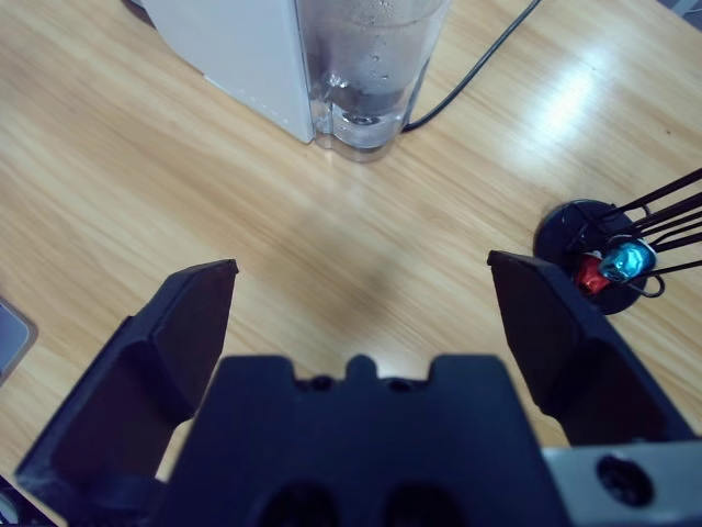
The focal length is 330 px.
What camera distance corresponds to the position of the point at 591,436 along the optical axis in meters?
0.076

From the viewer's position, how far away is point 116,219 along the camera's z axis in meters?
0.289

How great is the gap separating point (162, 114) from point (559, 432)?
0.467 metres

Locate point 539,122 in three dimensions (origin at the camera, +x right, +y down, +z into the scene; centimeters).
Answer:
(18.5, -16.1, 33.5)

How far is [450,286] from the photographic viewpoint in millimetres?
299

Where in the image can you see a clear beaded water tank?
[368,60]

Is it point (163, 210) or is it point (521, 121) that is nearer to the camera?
point (163, 210)

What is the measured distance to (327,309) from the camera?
11.34 inches

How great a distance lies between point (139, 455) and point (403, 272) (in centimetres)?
24.6

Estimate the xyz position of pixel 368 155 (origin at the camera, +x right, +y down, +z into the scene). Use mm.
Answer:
(8, -114, 302)

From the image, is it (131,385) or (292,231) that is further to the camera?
(292,231)

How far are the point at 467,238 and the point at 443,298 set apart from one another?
0.062m

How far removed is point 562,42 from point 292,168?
33.2cm

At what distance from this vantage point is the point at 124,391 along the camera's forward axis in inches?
2.74

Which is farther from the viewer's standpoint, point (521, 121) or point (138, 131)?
point (521, 121)

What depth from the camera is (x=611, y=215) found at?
289 millimetres

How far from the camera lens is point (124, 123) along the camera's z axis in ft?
1.003

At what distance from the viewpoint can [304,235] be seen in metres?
0.298
